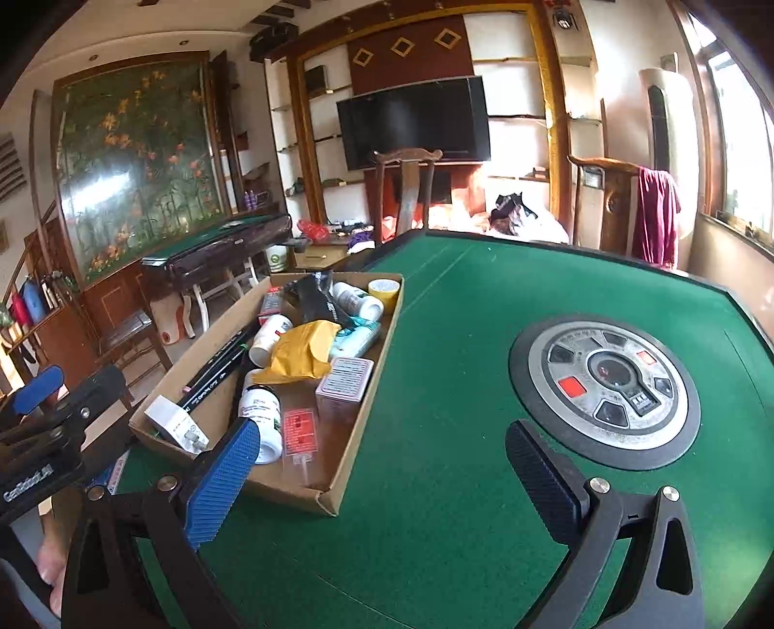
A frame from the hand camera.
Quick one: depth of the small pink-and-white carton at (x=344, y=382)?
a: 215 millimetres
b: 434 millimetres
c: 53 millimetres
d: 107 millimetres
a
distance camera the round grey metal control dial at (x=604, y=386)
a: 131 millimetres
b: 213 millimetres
b
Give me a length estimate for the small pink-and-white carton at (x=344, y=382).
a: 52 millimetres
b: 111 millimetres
a
